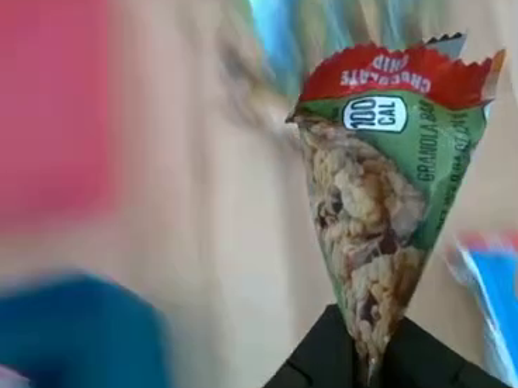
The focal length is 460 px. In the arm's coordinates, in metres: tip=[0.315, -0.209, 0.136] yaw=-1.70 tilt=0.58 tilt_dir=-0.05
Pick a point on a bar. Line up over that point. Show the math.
Bar: at (383, 193)
Where the gripper would land: (355, 319)
Offset right in the image ≈ 0.004 m
Offset up in the image ≈ 0.020 m
Image right, in the arm's axes = (cos(yaw), sin(yaw)) = (cos(-1.70), sin(-1.70)) = (-0.129, -0.992)
Image up, in the arm's axes = (-sin(yaw), cos(yaw)) = (0.992, -0.129)
Move = offset right * image right + offset up * image up = 0.004 * (-0.129, -0.992) + 0.020 * (0.992, -0.129) = (0.019, -0.007) m
New position = tip + move = (0.315, -0.209) + (0.019, -0.007) = (0.334, -0.216) m
Length of the move = sqrt(0.019^2 + (-0.007)^2) = 0.02025 m
Lined up to begin with (within 0.02 m)? 0.02025 >= 0.02, so no
